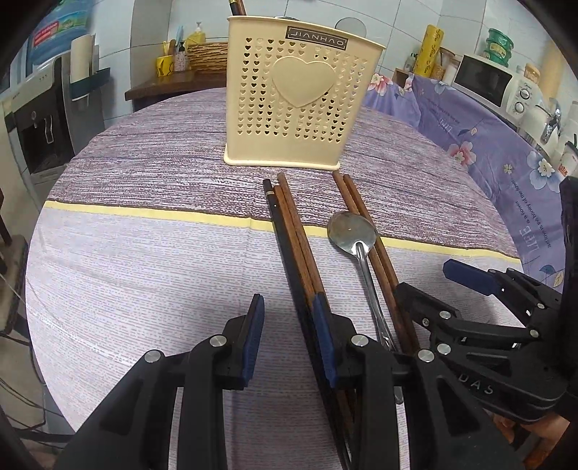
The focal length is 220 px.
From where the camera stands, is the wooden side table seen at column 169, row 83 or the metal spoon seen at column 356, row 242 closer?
the metal spoon
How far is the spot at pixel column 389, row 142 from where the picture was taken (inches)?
13.9 inches
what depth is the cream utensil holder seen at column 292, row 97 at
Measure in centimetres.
16.8 centimetres
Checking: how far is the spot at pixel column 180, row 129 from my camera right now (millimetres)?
265 millimetres
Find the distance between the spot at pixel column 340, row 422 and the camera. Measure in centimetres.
8.7 centimetres
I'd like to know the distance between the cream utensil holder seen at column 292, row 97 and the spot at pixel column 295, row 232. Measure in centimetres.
12.2 centimetres
